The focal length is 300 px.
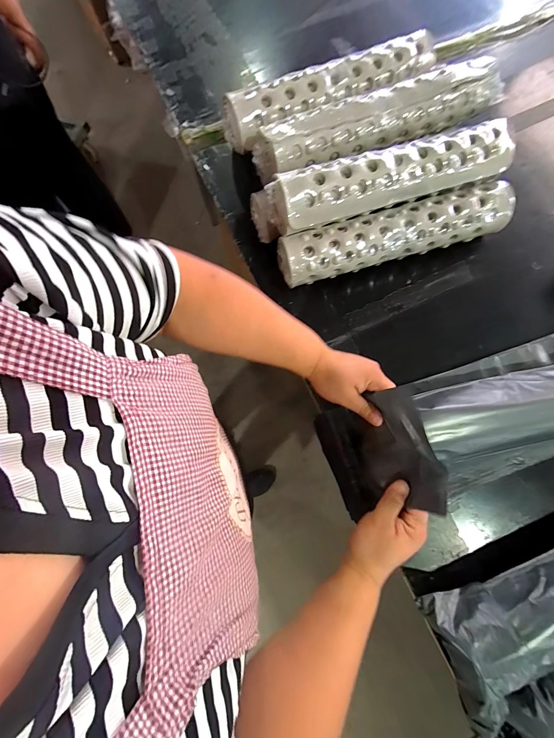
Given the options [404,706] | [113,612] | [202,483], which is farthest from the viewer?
[404,706]

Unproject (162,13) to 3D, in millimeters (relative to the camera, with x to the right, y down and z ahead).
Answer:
(-299, -925, 791)

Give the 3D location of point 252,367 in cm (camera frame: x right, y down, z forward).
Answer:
(-11.8, -0.5, 144.9)

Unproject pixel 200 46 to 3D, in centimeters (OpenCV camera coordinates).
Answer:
(-18.9, -79.6, 74.9)

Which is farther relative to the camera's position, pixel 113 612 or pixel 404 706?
pixel 404 706

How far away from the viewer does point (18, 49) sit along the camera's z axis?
859 millimetres

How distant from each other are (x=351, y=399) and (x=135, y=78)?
2.746m

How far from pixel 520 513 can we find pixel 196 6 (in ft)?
4.299

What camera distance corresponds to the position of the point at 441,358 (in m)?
0.550

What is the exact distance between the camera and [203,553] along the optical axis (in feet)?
0.778

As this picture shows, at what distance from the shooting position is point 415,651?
49.69 inches

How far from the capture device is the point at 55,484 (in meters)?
0.166

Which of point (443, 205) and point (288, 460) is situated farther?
point (288, 460)

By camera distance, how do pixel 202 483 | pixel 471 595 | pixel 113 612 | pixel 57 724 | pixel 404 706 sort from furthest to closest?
1. pixel 404 706
2. pixel 471 595
3. pixel 202 483
4. pixel 113 612
5. pixel 57 724

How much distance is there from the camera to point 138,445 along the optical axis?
0.210 meters

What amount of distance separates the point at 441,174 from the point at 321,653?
66.4 cm

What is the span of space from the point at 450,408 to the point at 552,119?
75.0cm

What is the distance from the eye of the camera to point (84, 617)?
162 millimetres

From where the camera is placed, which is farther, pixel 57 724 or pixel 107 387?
pixel 107 387

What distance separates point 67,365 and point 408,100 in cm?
62.7

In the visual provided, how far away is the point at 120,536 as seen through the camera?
18.4 centimetres

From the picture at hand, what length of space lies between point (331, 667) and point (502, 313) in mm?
576

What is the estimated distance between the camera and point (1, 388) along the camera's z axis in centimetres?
15.7
